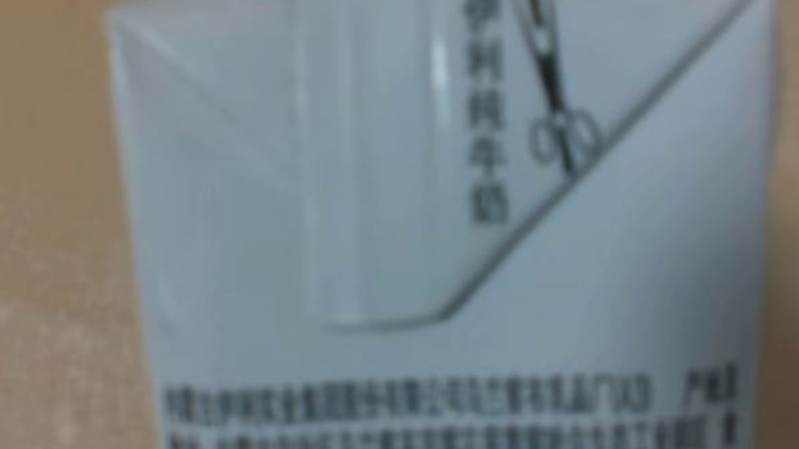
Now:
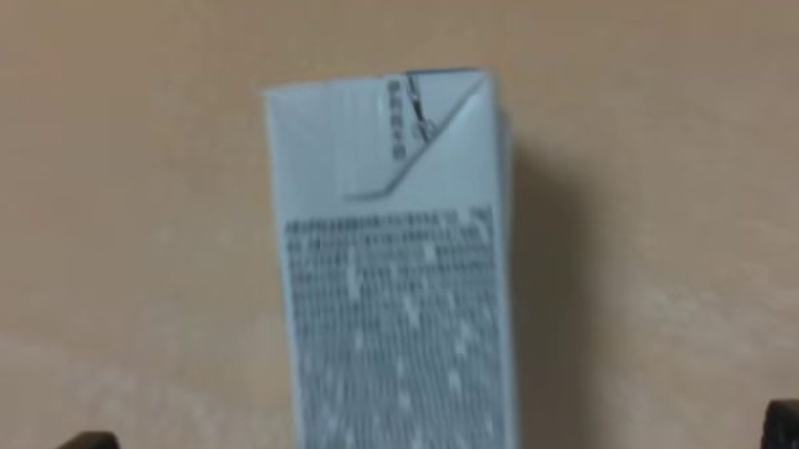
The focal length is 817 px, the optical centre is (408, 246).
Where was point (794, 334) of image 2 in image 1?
out of view
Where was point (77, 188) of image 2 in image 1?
[26, 124]
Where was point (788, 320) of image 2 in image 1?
out of view
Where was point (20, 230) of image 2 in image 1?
out of view
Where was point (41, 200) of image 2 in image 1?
out of view
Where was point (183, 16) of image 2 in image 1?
out of view
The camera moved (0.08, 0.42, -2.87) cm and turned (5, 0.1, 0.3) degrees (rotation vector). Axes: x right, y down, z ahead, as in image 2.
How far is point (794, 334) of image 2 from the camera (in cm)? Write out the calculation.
Same point in image 1: out of view, so can't triangulate
Depth ≈ 21.7 cm
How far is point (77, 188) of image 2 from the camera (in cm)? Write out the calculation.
Same point in image 1: (26, 124)
Lens distortion: small
With the camera's turn undone = (26, 124) rotated by (-5, -0.1, -0.3) degrees = (27, 198)
Parallax in x = 27 - 77 = -50 px
Pixels from centre = 27 - 408 = -381 px
Depth = (focal length * move right - pixels from centre * move ahead) / parallax = (817 * 0.08 - (-381) * (-2.87)) / (-50) = (65.36 - 1093.47) / (-50) = -1028.11 / (-50) = 20.6 cm
